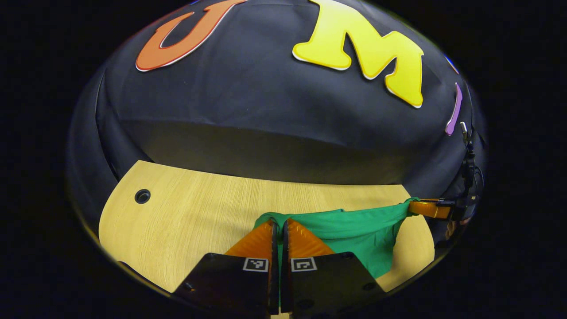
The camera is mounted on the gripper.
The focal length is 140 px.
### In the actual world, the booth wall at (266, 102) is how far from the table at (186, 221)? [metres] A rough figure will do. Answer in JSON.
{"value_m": 0.36}

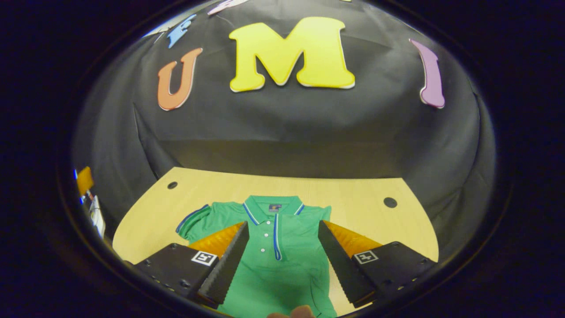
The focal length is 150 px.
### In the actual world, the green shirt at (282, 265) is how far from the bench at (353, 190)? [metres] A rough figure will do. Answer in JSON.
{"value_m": 0.36}

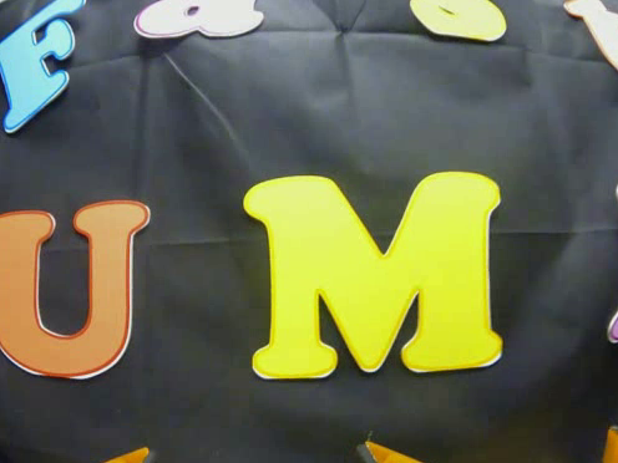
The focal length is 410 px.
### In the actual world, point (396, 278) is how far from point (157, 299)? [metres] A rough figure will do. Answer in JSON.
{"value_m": 0.29}

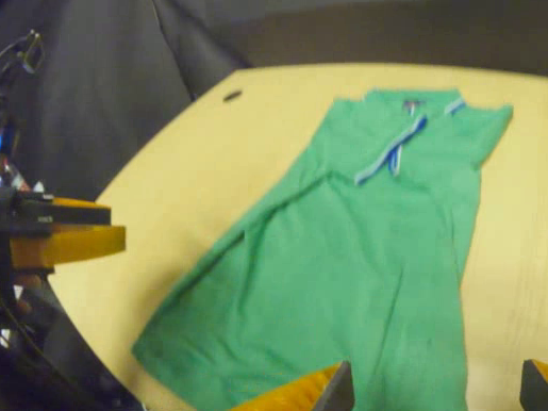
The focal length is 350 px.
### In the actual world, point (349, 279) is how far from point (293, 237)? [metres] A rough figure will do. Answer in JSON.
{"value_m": 0.09}

